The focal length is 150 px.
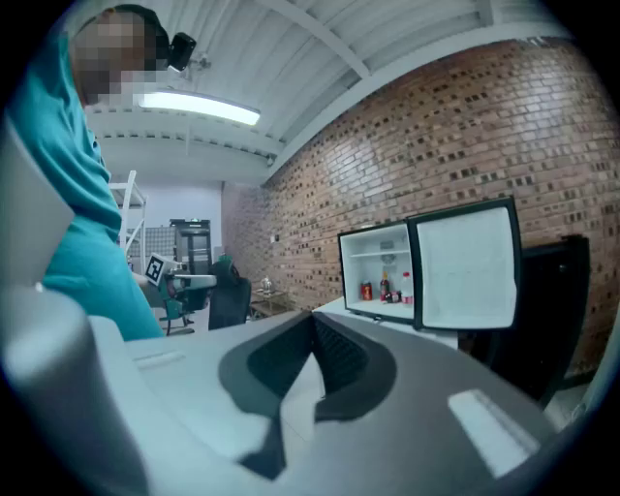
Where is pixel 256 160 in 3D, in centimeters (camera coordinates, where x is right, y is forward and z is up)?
(-89.6, 211.2, 135.9)

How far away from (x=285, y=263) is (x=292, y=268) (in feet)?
0.547

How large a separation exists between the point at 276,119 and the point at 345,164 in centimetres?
126.7

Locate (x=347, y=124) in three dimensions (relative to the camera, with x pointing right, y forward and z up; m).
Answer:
(0.329, 1.099, 1.091)

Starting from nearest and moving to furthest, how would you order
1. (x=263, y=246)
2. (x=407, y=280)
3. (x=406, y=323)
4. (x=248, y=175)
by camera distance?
(x=406, y=323)
(x=407, y=280)
(x=248, y=175)
(x=263, y=246)

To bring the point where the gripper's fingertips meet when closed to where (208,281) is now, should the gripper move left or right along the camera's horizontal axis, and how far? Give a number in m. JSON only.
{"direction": "left", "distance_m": 0.229}

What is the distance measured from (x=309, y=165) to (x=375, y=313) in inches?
60.47

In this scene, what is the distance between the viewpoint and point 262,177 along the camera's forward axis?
222.9cm

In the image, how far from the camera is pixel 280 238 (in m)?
2.029

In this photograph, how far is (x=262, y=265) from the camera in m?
2.596

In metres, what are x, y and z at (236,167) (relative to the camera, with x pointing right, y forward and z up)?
(-1.133, 1.938, 1.167)

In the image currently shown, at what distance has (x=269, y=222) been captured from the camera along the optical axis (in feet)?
7.434

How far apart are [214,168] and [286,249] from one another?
5.232 feet

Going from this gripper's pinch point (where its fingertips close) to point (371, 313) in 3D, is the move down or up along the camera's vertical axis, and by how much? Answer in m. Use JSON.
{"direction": "down", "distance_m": 0.302}

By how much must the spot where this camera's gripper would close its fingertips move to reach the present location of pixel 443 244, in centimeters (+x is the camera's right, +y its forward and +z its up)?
(46.2, 29.7, 5.0)

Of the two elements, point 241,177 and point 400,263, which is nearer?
point 400,263

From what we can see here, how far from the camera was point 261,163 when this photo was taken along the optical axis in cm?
215.7

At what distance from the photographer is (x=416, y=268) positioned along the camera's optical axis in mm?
484

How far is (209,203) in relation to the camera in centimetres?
479.7

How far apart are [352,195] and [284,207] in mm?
1057

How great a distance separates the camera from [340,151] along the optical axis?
1.188 m

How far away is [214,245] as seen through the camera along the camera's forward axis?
4.880m

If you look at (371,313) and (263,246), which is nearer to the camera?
(371,313)

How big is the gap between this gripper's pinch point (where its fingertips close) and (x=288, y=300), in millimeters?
2006

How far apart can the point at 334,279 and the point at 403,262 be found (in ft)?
2.278

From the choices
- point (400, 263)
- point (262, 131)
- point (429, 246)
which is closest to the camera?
point (429, 246)
